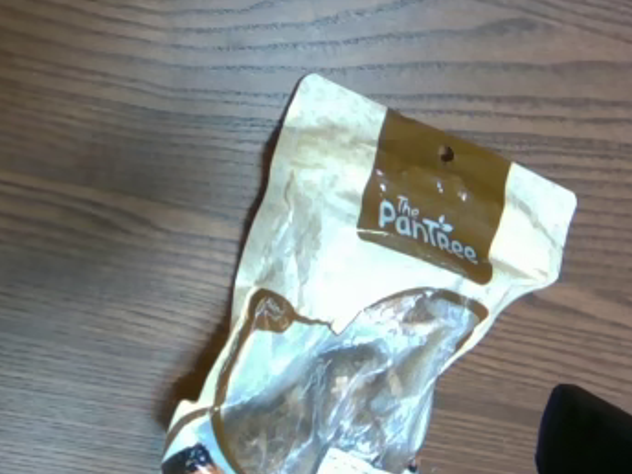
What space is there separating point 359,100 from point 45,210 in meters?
0.15

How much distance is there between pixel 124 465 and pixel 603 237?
27.7 cm

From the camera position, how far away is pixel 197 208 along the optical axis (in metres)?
0.28

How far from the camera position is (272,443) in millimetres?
290

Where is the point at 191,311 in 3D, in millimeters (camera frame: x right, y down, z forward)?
(-61, 37, 289)

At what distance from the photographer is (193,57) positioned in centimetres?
25.7

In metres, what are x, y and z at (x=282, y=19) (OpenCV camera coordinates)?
(-0.015, -0.097, 0.263)

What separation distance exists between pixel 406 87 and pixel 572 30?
0.09 metres

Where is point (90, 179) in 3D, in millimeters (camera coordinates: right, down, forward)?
(-102, -26, 258)

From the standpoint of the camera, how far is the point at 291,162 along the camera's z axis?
26.9cm

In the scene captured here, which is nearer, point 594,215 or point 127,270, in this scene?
point 127,270

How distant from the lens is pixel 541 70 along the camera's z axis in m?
0.30

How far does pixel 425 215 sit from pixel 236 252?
0.09 metres

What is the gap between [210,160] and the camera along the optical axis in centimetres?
27.1

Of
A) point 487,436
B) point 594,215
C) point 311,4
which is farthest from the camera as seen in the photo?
point 487,436

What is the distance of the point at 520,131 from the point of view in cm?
31.0

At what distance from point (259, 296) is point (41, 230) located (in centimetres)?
10.6

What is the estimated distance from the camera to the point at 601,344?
1.176ft

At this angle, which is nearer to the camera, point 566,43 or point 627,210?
point 566,43

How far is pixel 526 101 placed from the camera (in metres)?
0.31

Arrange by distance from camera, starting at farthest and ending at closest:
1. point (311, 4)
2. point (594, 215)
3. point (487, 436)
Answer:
1. point (487, 436)
2. point (594, 215)
3. point (311, 4)

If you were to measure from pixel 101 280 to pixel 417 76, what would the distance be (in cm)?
17.7
